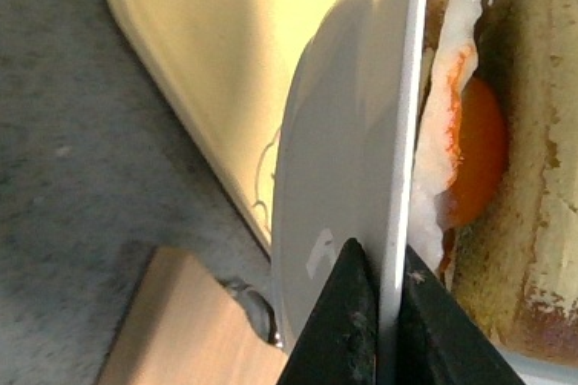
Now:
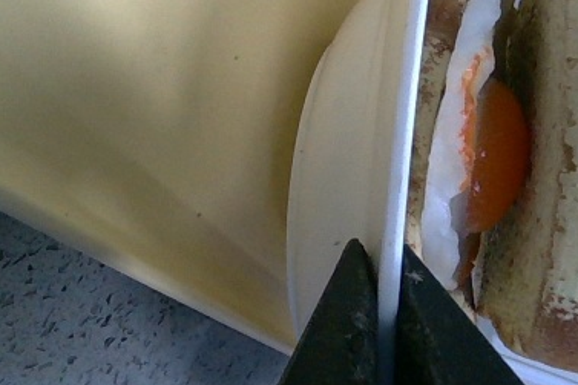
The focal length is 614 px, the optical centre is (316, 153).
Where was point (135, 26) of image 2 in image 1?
[184, 20]
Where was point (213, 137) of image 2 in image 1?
[211, 78]
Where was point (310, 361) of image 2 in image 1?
on the gripper
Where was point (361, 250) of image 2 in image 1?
on the gripper
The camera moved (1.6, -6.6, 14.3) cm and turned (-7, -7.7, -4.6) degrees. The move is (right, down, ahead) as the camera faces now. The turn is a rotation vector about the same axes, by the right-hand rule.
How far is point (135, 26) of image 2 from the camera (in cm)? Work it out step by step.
Match in image 1: (184, 20)
Lens distortion: small
Without the rotation = (184, 20) rotated by (7, 7.7, 4.6) degrees = (280, -65)
Parallax in x = 280 − 135 = 145 px
Pixels from centre = 280 − 316 = -36 px
Depth = (focal length × move right − pixels from centre × move ahead) / parallax = (614 × 1.6 − (-36) × 14.3) / 145 = (982.4 − (-514.8)) / 145 = 1497.2 / 145 = 10.3 cm
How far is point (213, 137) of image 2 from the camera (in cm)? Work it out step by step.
Match in image 1: (211, 78)
Lens distortion: small
Without the rotation = (211, 78) rotated by (7, 7.7, 4.6) degrees = (302, -3)
Parallax in y = -3 − 137 = -140 px
Pixels from centre = -3 − 153 = -156 px
Depth = (focal length × move down − pixels from centre × move ahead) / parallax = (614 × (-6.6) − (-156) × 14.3) / (-140) = (-4052.4 − (-2230.8)) / (-140) = -1821.6 / (-140) = 13.0 cm
